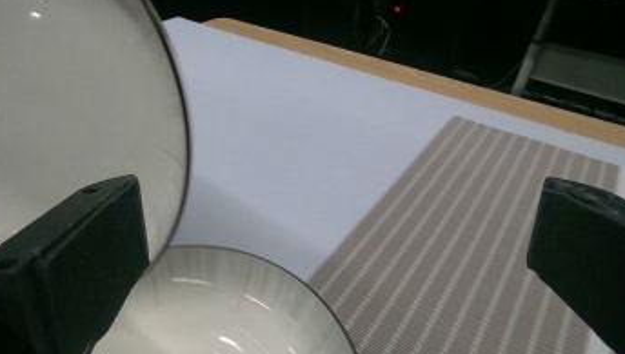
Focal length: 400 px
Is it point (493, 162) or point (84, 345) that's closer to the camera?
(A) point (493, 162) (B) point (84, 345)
B
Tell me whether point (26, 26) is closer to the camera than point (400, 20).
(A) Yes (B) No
A
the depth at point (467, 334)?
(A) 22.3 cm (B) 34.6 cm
A
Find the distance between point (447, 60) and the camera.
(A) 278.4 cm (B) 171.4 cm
B
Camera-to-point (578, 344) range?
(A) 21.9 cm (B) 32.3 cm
A
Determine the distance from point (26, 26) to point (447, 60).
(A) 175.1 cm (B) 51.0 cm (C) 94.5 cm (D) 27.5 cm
A
